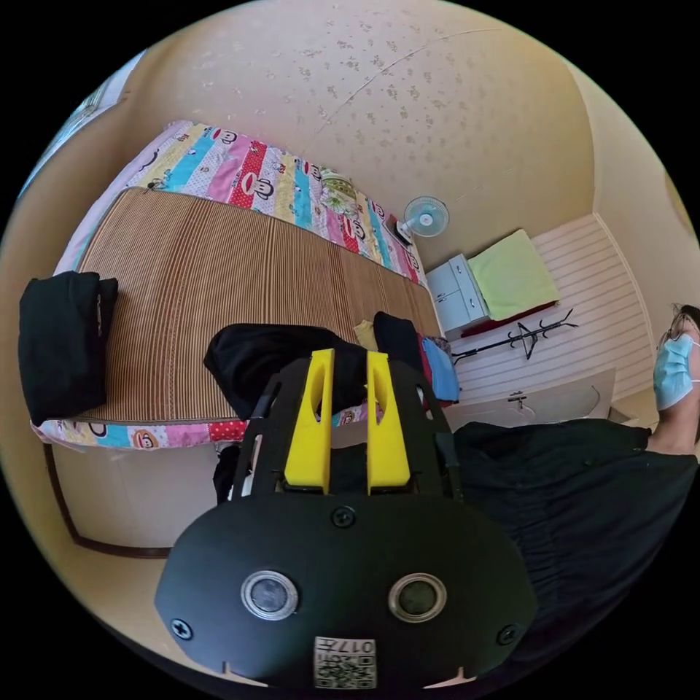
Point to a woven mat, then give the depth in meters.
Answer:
<219, 277>, 0.548 m
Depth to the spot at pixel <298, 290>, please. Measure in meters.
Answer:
0.756
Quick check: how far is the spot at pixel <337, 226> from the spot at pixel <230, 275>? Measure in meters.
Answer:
0.775
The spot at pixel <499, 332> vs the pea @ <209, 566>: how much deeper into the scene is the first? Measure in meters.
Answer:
not in frame
